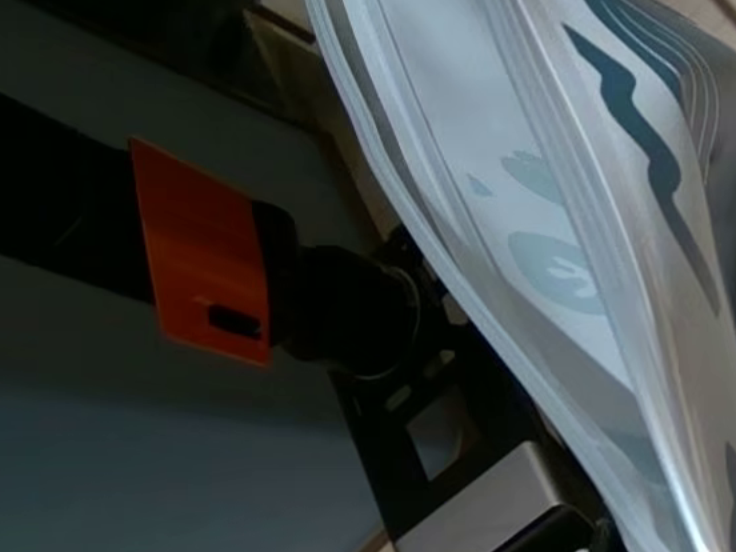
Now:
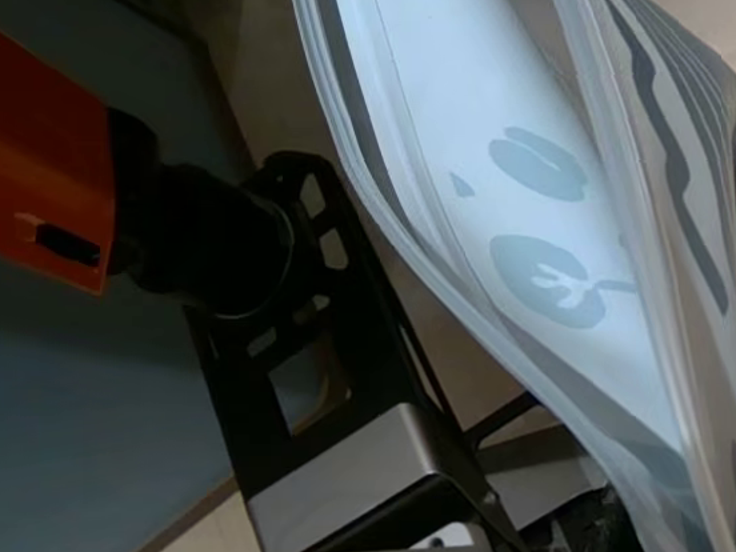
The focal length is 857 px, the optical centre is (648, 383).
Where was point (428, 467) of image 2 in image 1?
[554, 499]
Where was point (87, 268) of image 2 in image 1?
[253, 342]
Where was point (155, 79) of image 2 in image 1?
[291, 173]
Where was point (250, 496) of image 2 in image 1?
[396, 538]
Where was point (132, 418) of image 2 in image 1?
[290, 480]
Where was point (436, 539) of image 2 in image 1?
out of view
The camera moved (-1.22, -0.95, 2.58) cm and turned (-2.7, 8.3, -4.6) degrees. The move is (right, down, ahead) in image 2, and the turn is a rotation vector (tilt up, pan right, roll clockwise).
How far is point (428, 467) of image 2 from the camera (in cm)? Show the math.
Same point in image 1: (554, 499)
Lens distortion: small
Without the rotation = (554, 499) rotated by (2.7, -8.3, 4.6) degrees = (419, 448)
Shift in y = 448 − 467 = -19 px
Pixels from centre = 448 − 383 = 65 px
Depth = (focal length × move down − pixels from centre × move ahead) / shift = (857 × (-0.95) − 65 × 2.58) / (-19) = (-814.15 − 167.7) / (-19) = -981.85 / (-19) = 51.7 cm
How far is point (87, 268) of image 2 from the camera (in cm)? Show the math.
Same point in image 1: (253, 342)
Lens distortion: too large to triangulate
Estimated depth ≈ 46.8 cm
